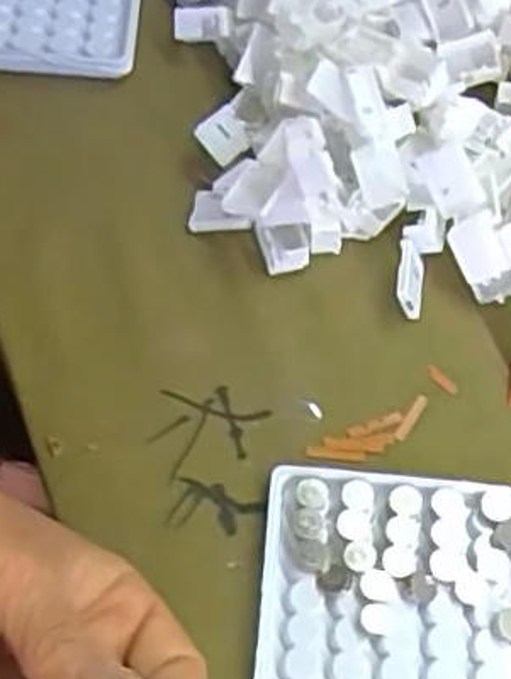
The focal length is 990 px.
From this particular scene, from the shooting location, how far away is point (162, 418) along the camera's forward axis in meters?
0.37

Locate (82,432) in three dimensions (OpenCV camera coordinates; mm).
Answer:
(-63, 34, 365)

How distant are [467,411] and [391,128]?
0.392 feet

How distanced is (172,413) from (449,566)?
0.12 m

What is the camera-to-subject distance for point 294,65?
421 mm

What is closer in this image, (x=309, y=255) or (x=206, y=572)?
(x=206, y=572)

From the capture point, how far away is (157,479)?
0.36 m

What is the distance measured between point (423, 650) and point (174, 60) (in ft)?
0.94

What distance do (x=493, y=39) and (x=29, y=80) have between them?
0.661ft

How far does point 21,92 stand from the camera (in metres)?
0.45

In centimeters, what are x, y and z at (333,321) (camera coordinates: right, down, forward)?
(3.2, -0.7, 40.1)

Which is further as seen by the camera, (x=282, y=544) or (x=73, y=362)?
(x=73, y=362)

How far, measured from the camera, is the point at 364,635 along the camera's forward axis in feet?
1.06

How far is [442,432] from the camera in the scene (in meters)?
0.37

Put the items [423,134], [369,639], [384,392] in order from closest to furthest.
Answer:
[369,639]
[384,392]
[423,134]

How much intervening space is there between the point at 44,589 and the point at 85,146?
0.22 metres

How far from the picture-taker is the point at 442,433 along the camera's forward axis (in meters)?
0.37

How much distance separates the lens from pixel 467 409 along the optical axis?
37.5 cm

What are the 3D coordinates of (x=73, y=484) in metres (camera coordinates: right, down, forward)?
(-0.065, 0.052, 0.357)

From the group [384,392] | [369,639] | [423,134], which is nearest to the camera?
[369,639]

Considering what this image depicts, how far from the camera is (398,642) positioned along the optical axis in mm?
323

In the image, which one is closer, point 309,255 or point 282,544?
point 282,544
